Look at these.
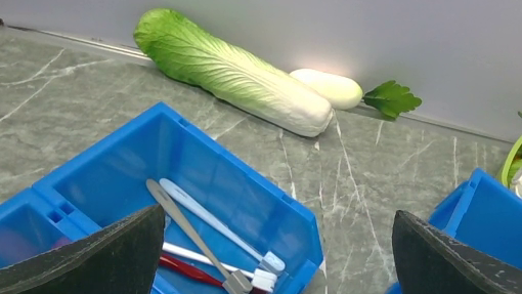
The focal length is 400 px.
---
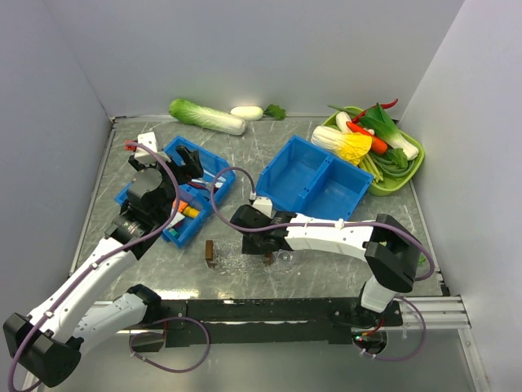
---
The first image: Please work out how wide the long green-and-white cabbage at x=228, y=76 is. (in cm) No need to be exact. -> 8
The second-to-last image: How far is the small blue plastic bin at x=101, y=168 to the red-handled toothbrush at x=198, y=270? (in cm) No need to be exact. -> 15
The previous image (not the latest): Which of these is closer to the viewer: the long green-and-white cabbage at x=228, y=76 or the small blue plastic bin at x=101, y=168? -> small blue plastic bin
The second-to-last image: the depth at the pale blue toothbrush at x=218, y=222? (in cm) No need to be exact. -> 48
